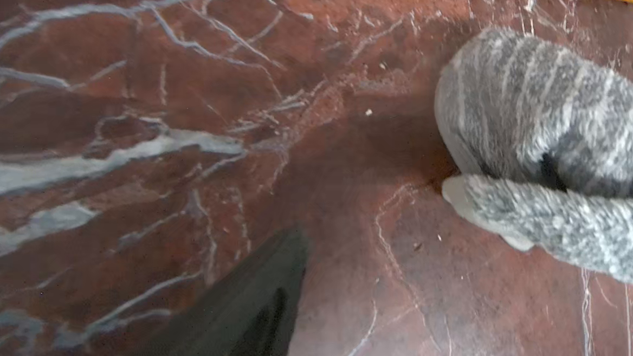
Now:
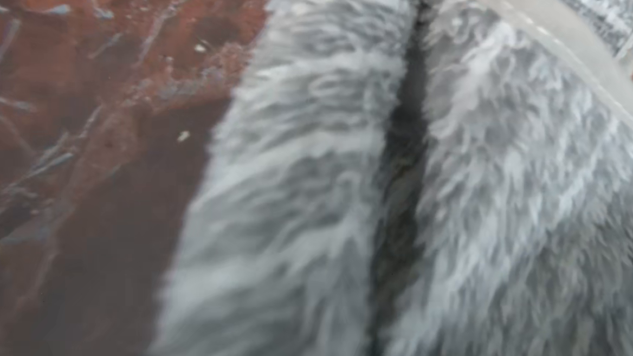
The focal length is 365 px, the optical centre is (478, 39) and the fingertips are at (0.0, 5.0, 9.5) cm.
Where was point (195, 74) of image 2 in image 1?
[378, 79]
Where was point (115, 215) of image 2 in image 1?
[325, 148]
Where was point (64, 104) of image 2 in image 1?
[302, 72]
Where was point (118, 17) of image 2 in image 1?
[340, 32]
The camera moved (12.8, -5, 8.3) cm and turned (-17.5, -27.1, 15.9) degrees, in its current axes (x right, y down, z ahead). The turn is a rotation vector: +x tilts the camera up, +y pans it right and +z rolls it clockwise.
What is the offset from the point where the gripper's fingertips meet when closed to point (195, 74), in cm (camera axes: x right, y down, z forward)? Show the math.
In image 1: (378, 79)
Lens distortion: small
Corrected for the turn = (378, 79) rotated by (17.5, 27.1, -15.9) degrees = (552, -33)
Parallax in x = 552 - 195 = 357 px
Pixels from centre = 552 - 478 = 74 px
Depth = (focal length * move right - pixels from centre * move ahead) / parallax = (365 * 12.8 - 74 * 8.3) / 357 = (4672 - 614.2) / 357 = 4057.8 / 357 = 11.4 cm
Right of the camera = (x - centre x) * depth / focal length = (195 - 478) * 11.4 / 365 = -8.8 cm
Down from the camera = (y - centre y) * depth / focal length = (74 - 39) * 11.4 / 365 = 1.1 cm
From the fingertips = (right, down, depth) - fingertips = (-8.8, 1.1, 11.4) - (0.0, 5.0, 9.5) = (-8.8, -3.9, 1.9) cm
Between the fingers? no
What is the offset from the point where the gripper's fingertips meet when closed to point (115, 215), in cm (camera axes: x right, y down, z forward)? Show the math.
In image 1: (325, 148)
Lens distortion: small
Corrected for the turn = (325, 148) rotated by (17.5, 27.1, -15.9) degrees = (524, 40)
Parallax in x = 524 - 115 = 409 px
Pixels from centre = 524 - 478 = 46 px
Depth = (focal length * move right - pixels from centre * move ahead) / parallax = (365 * 12.8 - 46 * 8.3) / 409 = (4672 - 381.8) / 409 = 4290.2 / 409 = 10.5 cm
Right of the camera: about -10.5 cm
Down from the camera: about 4.8 cm
From the fingertips = (right, down, depth) - fingertips = (-10.5, 4.8, 10.5) - (0.0, 5.0, 9.5) = (-10.5, -0.2, 1.0) cm
Between the fingers? no
